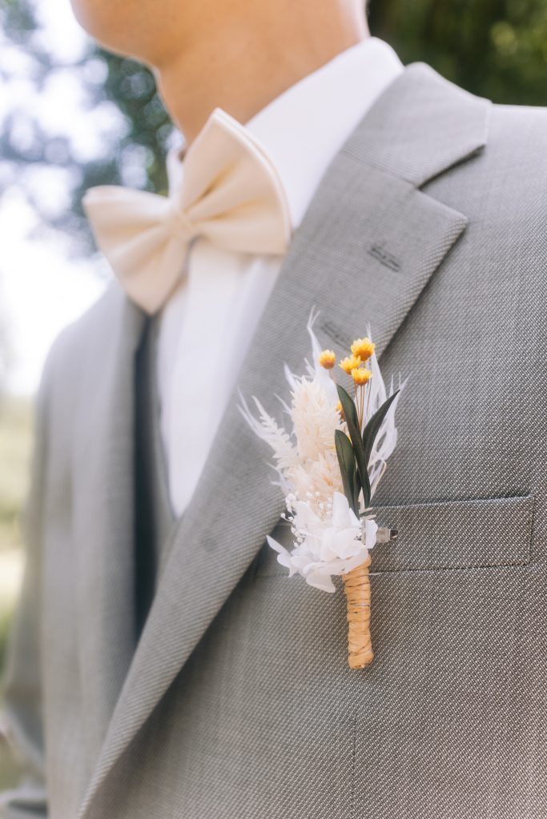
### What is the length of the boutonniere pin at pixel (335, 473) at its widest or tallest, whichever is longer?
0.121m

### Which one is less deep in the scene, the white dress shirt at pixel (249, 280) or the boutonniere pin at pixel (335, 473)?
the boutonniere pin

